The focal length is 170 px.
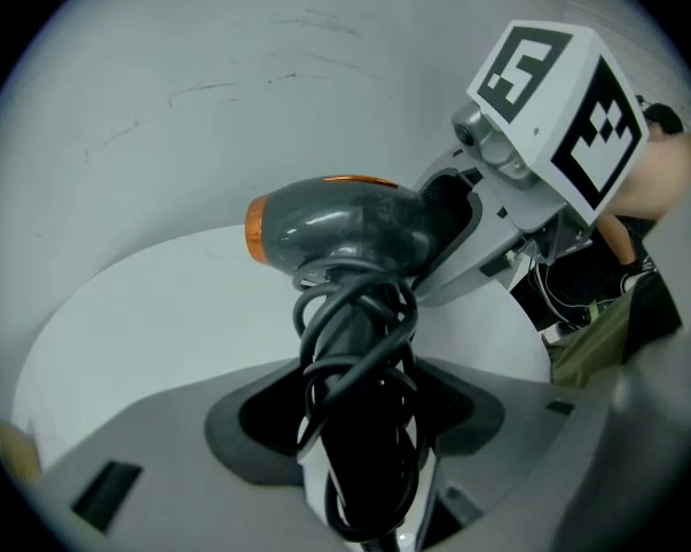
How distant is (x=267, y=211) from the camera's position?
102 millimetres

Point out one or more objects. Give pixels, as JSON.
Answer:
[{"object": "cord", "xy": [351, 329]}]

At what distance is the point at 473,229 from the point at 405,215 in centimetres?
4.3

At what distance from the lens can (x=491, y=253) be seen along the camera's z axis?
0.249 ft

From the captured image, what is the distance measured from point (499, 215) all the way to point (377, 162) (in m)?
0.370

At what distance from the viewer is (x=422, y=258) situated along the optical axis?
0.106m

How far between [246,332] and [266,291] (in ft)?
0.143

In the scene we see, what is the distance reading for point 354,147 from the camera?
0.304m

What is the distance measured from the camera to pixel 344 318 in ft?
0.333

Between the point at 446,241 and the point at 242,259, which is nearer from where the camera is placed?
the point at 446,241

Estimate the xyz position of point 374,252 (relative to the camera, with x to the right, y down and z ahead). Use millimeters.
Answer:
(18, -15, 105)

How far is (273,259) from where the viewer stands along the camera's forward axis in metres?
0.111

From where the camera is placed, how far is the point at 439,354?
0.145m

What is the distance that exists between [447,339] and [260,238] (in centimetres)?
18.8

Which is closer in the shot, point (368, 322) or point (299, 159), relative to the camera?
point (368, 322)

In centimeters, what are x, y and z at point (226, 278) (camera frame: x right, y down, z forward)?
(-12.7, 0.3, 16.5)

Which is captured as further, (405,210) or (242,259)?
(242,259)

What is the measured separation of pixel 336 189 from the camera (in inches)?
3.72
